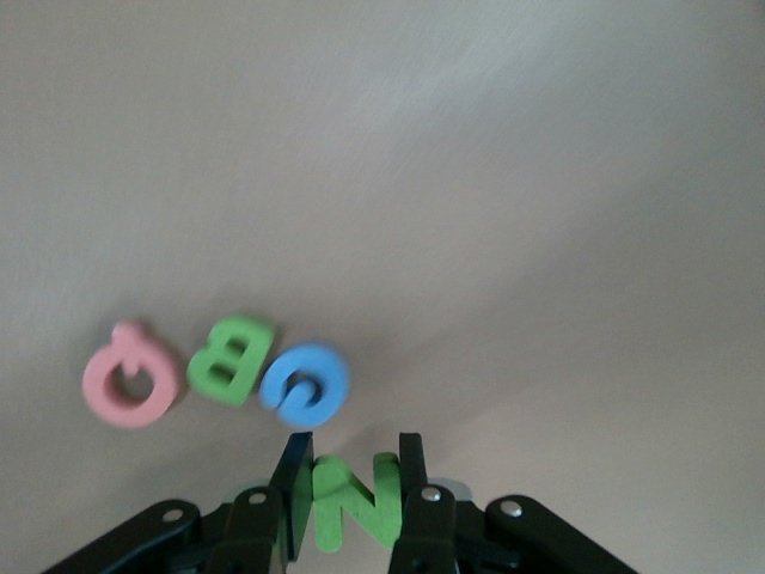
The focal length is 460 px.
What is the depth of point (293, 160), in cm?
17.5
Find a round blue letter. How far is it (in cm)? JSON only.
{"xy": [304, 385], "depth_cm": 18.0}
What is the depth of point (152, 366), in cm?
17.4
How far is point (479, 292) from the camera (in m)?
0.19
